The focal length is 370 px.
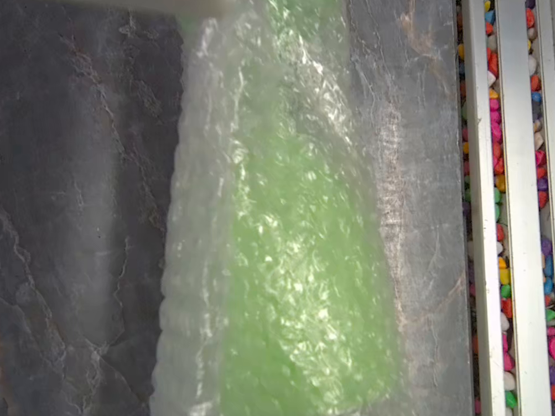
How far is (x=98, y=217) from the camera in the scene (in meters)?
0.206

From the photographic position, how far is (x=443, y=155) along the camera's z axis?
22.6cm

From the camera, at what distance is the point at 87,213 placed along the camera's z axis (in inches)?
8.13

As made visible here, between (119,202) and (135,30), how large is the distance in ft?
0.304

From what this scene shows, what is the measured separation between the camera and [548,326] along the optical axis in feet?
0.707

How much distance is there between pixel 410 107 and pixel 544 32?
0.112 meters

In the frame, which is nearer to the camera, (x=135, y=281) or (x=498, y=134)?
(x=135, y=281)

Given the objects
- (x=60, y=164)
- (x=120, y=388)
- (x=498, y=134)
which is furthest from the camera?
(x=498, y=134)

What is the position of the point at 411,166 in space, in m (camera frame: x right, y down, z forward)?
(0.081, -0.023, 0.223)

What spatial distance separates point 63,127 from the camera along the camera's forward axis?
0.215m

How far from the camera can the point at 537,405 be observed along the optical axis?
20.3 centimetres

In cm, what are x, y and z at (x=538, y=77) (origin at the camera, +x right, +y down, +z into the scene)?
(17.3, -8.0, 24.6)

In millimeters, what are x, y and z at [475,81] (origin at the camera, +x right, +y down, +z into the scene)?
(128, -75, 242)

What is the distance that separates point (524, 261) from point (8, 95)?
0.309 m

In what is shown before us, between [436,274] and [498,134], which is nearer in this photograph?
[436,274]

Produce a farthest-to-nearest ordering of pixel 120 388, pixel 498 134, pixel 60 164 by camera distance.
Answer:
pixel 498 134, pixel 60 164, pixel 120 388

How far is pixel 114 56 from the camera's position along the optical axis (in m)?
0.224

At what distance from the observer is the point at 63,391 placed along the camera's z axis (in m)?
0.188

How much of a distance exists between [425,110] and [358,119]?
4.3 centimetres

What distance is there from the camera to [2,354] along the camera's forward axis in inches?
7.49

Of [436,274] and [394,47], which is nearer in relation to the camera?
[436,274]

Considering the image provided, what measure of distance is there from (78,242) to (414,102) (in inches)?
8.12

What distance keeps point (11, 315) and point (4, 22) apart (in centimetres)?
14.8
